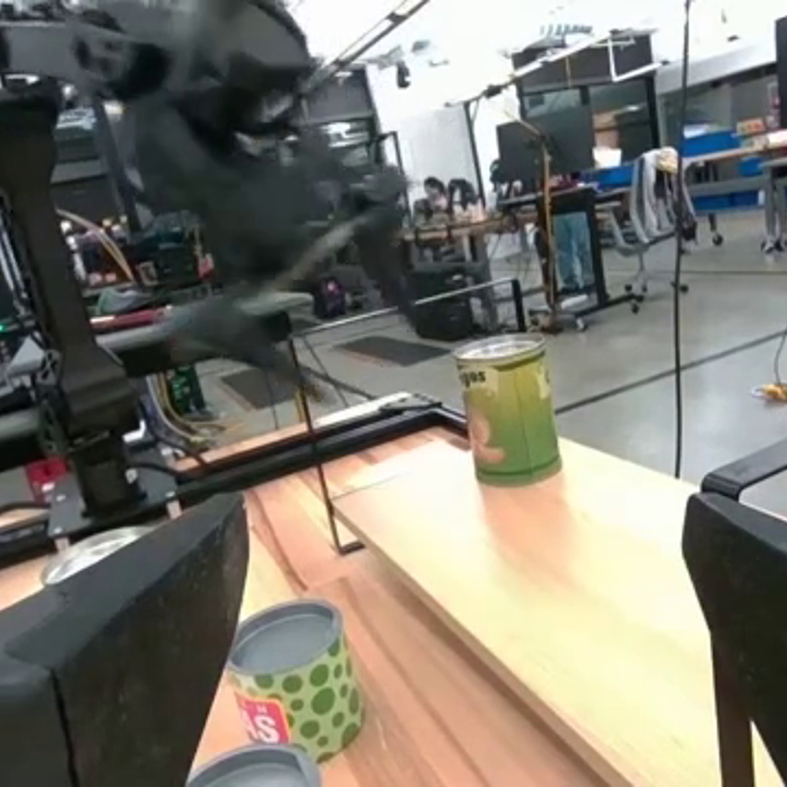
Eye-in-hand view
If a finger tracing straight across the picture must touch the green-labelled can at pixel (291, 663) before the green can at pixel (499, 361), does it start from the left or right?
left
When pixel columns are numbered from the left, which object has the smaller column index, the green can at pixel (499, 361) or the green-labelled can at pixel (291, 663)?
the green-labelled can
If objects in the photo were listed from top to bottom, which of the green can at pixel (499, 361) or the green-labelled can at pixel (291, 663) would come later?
the green-labelled can
